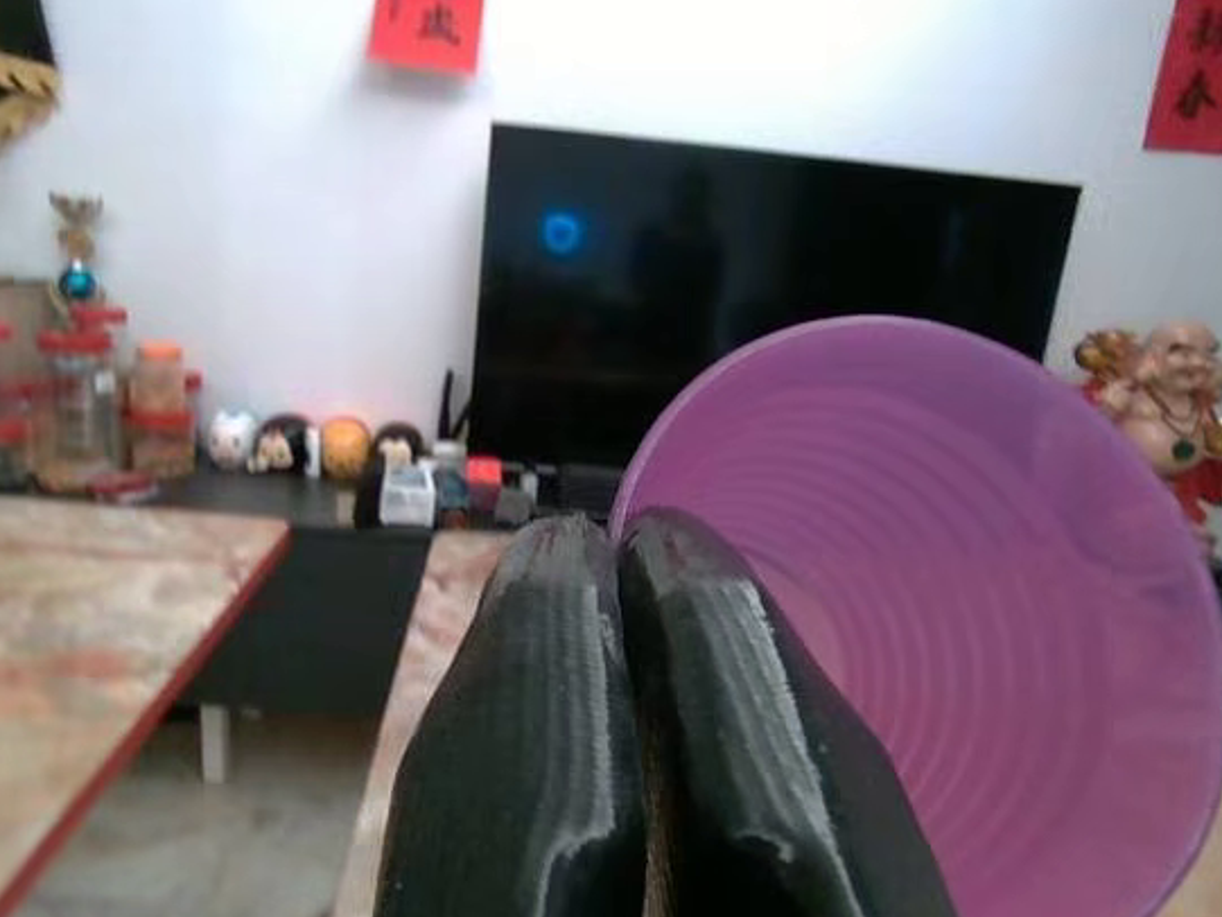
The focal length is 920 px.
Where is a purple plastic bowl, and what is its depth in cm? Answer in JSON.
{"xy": [981, 563], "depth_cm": 13.8}
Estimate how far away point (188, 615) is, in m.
0.718
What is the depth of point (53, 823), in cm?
45.9
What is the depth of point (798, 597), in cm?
15.8
